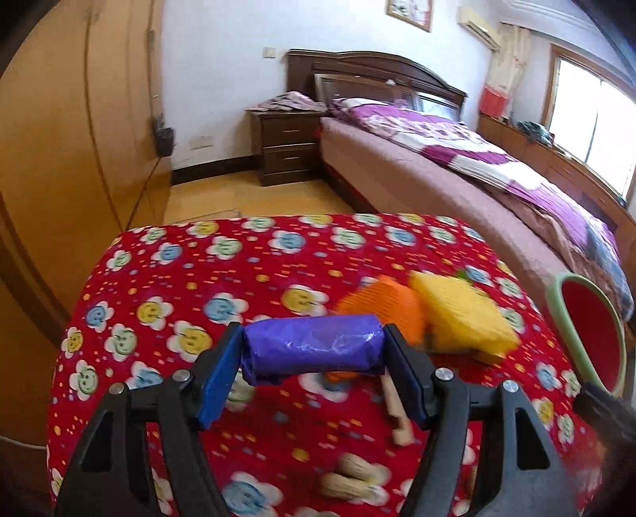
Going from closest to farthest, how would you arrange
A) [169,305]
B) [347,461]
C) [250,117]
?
1. [347,461]
2. [169,305]
3. [250,117]

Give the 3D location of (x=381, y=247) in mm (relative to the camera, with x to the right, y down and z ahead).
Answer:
(80, -18, 284)

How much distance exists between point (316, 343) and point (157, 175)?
141.8 cm

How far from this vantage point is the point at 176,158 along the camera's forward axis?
148.9cm

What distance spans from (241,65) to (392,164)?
4.240 ft

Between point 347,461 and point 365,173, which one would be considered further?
point 365,173

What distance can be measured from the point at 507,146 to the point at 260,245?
3.36 metres

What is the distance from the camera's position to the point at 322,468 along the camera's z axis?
0.12 meters

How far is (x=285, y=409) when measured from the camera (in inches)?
5.83

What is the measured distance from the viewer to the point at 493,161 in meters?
1.14

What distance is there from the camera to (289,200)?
4.871 ft

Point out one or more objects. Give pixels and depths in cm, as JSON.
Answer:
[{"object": "tablecloth", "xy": [190, 278], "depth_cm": 23.0}, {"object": "purple wrapped packet", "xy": [313, 348], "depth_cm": 10.1}]

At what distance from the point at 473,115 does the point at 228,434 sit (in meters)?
3.62

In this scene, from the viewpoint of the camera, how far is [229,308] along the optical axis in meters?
0.21

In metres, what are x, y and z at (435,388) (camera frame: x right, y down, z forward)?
(0.041, 0.043, 0.068)

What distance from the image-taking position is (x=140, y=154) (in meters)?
0.79

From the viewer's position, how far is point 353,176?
128.0cm

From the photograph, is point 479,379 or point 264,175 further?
point 264,175
